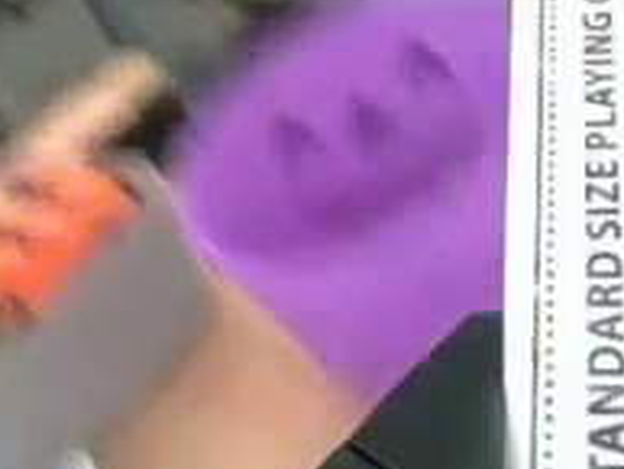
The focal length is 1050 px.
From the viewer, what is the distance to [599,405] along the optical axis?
0.08 meters

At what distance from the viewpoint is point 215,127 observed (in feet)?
1.60

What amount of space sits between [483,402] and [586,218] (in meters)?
0.02

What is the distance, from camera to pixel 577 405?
83 mm

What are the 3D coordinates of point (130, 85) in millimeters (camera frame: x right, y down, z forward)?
(-140, -119, 858)

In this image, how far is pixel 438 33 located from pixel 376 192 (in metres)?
0.09

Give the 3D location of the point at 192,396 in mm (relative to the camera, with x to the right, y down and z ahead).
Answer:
(-59, 83, 565)

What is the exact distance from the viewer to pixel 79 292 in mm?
539

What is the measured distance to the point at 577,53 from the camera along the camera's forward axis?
0.10m

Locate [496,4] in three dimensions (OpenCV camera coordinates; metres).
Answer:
(0.086, -0.107, 0.473)

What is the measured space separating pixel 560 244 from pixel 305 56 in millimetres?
433

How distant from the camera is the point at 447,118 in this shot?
53.2cm

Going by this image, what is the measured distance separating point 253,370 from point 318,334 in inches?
4.86

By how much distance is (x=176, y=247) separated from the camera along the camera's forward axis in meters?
0.59

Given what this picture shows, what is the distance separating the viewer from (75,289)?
0.54 meters

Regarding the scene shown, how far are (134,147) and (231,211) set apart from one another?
311 millimetres

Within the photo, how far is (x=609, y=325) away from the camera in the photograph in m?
0.09
